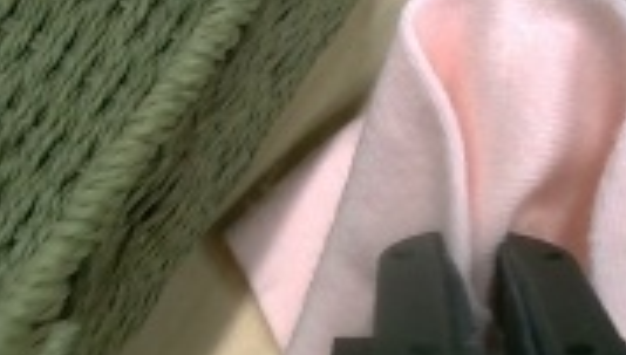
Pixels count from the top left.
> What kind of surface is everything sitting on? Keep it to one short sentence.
It's a plain tan or beige surface.
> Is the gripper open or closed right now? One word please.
Closed
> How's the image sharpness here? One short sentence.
The image is soft and low-res, with blurry fine detail.
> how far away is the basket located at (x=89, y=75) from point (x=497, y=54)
159 mm
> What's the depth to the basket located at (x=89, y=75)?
248 mm
